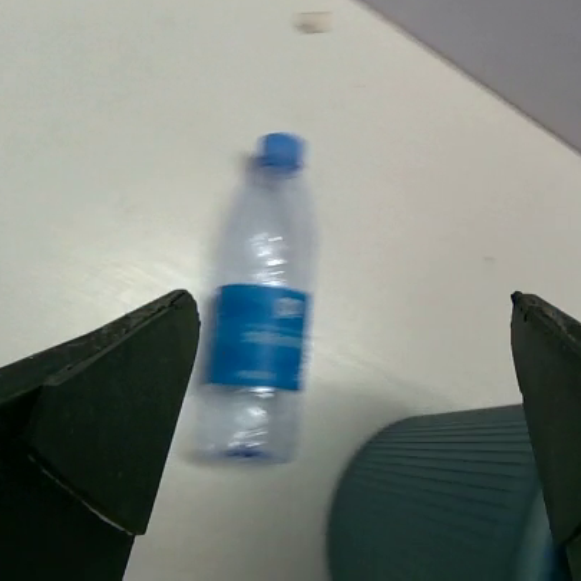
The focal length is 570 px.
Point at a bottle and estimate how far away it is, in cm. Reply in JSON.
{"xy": [260, 326], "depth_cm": 34.7}
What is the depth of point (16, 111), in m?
0.373
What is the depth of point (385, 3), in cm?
51.7
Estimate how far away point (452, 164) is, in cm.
52.1
